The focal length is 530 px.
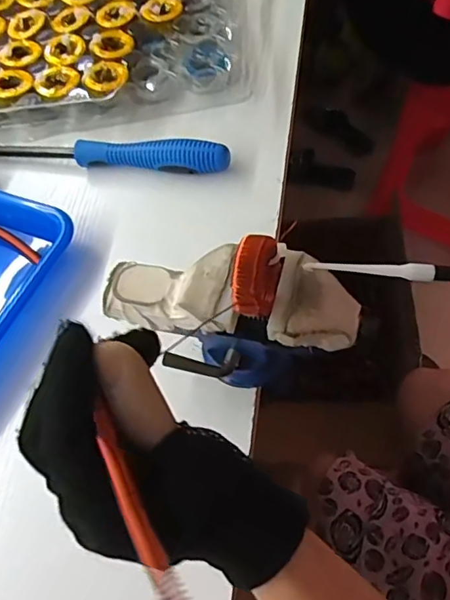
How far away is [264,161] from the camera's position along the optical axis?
0.464m

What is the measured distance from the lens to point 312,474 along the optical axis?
633mm

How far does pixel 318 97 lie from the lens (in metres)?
1.644

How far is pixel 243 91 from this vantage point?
0.508 meters

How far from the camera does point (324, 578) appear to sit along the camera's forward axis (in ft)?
0.794

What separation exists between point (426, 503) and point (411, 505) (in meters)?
0.019

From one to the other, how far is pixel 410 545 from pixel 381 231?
494mm

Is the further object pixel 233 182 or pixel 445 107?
pixel 445 107

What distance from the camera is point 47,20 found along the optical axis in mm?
562

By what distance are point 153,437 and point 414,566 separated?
1.278ft

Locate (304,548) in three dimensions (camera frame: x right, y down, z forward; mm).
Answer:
(39, 120, 246)

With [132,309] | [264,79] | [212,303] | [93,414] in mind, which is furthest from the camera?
[264,79]

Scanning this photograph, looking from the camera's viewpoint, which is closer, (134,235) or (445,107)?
(134,235)

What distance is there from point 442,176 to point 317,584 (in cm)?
131.3

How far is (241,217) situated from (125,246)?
10.3 centimetres

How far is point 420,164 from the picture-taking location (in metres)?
1.336

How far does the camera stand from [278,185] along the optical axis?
45.2cm

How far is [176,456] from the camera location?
0.704 ft

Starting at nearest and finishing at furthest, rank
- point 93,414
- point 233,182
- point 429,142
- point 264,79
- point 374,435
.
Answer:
point 93,414
point 233,182
point 264,79
point 374,435
point 429,142

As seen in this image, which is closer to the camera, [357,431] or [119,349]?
[119,349]

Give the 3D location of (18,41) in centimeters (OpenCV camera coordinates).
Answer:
(-19.8, -25.1, 55.1)

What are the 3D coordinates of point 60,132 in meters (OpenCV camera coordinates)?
(-0.153, -0.158, 0.529)

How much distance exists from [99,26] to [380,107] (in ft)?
4.224
